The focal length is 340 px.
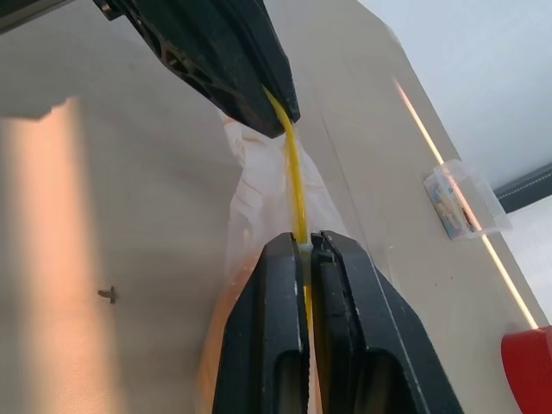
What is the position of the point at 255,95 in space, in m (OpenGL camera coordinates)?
(-0.005, 0.033, -0.100)

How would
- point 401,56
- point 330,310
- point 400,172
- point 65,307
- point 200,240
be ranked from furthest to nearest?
1. point 401,56
2. point 400,172
3. point 200,240
4. point 65,307
5. point 330,310

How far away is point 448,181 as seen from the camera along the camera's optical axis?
16.35 inches

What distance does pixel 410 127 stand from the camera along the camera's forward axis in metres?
0.50

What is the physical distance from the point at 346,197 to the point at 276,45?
21.4 centimetres

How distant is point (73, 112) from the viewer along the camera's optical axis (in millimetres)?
171

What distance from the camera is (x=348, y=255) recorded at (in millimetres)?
75

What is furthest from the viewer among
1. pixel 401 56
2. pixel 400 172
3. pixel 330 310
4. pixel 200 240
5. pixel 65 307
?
pixel 401 56

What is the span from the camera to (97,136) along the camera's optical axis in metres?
0.17

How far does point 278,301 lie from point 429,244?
34.3 centimetres

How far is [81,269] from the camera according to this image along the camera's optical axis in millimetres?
142

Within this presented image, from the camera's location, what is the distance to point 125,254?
156mm

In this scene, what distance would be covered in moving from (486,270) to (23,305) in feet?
1.59

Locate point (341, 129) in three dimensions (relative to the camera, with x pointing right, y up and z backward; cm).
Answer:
(7.4, 8.2, -35.7)

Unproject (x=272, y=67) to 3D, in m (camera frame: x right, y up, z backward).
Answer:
(0.000, 0.041, -0.100)

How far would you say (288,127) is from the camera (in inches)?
4.12

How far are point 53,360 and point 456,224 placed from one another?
41.3 centimetres

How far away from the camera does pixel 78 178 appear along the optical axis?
0.519 ft

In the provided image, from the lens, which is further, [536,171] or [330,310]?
[536,171]

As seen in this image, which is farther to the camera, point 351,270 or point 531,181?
point 531,181

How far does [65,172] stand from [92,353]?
0.268 ft

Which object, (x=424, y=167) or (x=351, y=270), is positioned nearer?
(x=351, y=270)

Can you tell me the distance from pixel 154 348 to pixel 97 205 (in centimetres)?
7.1
